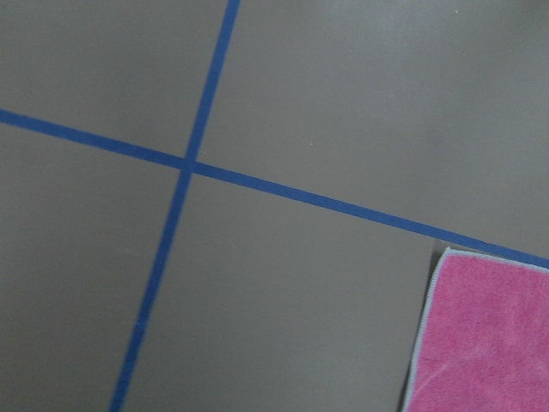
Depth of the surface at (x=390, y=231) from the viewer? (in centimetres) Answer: 38.4cm.
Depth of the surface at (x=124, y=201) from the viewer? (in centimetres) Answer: 32.8cm.
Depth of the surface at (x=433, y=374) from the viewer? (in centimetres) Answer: 39.4cm.
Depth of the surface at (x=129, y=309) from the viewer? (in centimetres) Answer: 33.1cm.
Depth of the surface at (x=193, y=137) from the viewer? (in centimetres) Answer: 33.9cm.
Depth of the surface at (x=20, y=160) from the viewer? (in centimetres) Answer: 31.0cm.
